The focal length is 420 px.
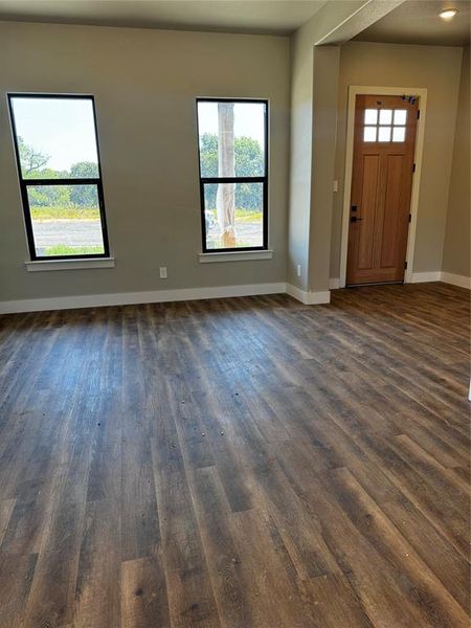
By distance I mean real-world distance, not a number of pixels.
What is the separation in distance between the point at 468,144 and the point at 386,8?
109 inches

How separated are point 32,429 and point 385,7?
3.96 metres

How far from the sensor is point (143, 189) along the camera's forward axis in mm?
4777

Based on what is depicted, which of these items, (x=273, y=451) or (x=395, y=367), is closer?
(x=273, y=451)

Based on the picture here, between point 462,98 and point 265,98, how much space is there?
8.72 feet

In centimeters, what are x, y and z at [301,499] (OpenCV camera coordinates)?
(29, 81, 181)

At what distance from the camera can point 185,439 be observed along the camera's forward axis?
2.27m

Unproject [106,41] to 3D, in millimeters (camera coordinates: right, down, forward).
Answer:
(-1349, -2846, 4336)

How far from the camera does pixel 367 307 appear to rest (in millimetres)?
4785

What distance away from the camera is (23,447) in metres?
2.22

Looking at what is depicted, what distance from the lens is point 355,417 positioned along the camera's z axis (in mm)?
2471

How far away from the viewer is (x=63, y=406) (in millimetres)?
2641

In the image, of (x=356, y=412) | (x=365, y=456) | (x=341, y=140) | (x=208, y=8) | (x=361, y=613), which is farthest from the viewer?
(x=341, y=140)

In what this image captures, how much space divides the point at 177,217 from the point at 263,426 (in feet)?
10.6

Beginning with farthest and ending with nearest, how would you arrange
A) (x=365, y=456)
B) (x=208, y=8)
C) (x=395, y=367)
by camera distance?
(x=208, y=8), (x=395, y=367), (x=365, y=456)

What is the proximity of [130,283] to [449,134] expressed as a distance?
463 centimetres

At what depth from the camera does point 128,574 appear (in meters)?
1.47

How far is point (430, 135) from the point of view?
551 centimetres

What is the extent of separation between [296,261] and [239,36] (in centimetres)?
258

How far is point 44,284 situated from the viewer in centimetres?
476

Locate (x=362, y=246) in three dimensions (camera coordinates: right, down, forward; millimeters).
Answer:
(1727, -917, 5641)

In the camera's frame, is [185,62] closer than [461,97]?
Yes

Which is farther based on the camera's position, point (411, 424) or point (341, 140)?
point (341, 140)
